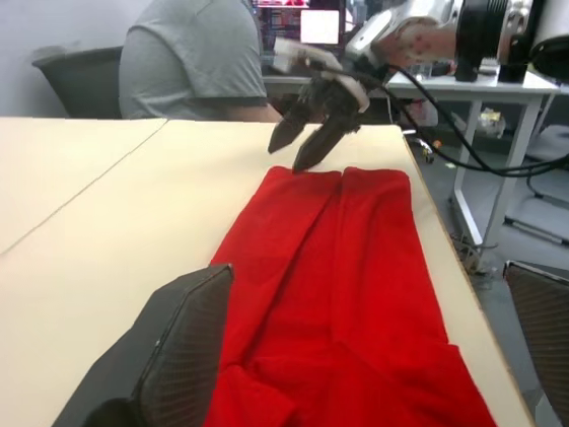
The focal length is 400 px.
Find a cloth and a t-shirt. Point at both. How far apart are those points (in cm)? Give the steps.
Cloth: pixel (346, 387), depth ≈ 21.9 cm
T-shirt: pixel (190, 50), depth ≈ 86.3 cm
Offset across the image ≈ 58.7 cm
Depth offset = 86.3 − 21.9 = 64.4 cm
Total distance = √(offset across the image² + depth offset²) = √(58.7² + 64.4²) = 87.1 cm
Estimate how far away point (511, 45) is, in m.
0.339
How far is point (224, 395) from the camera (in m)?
0.211
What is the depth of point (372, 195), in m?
0.426
